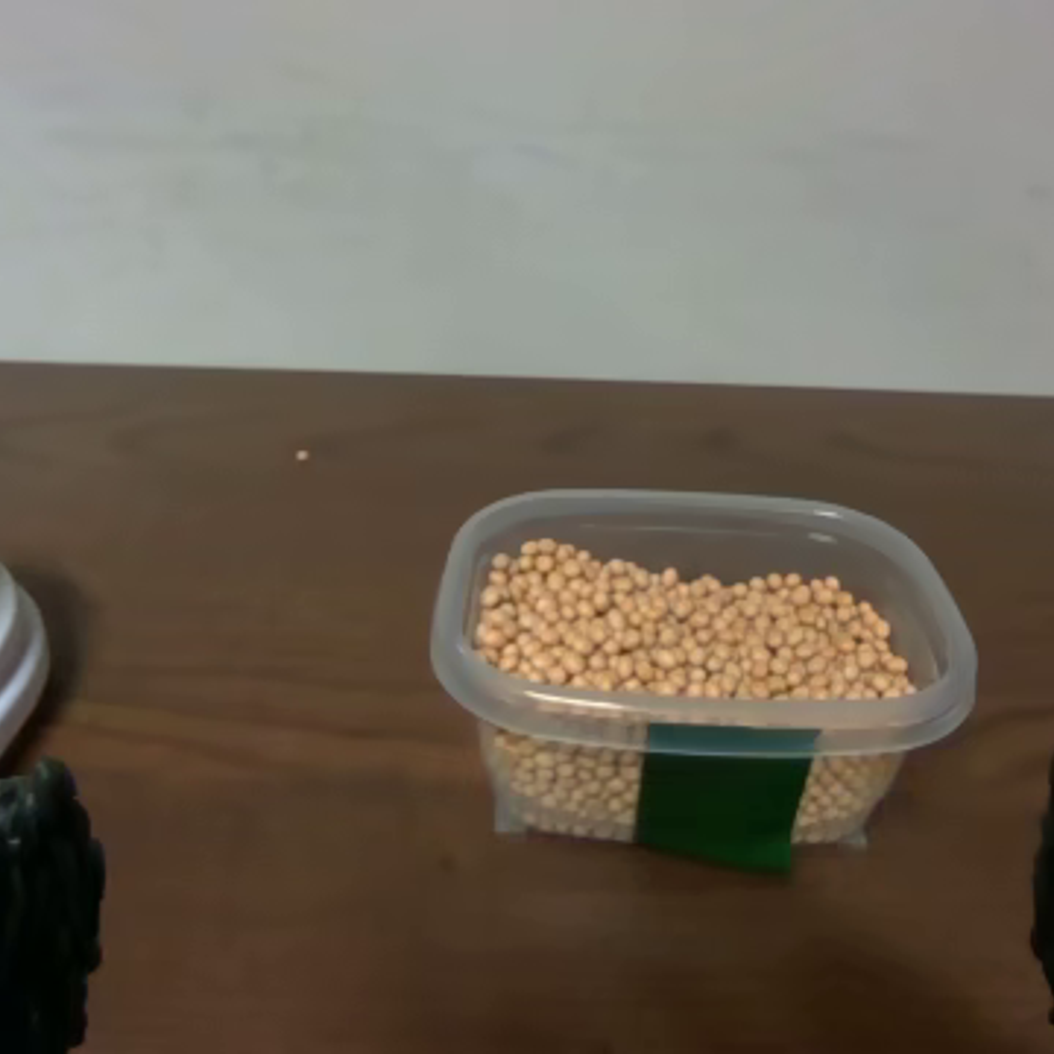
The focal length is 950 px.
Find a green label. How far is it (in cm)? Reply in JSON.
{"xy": [715, 815], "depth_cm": 28.0}
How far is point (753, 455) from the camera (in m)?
0.531
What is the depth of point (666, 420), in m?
0.568
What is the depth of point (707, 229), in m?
0.578
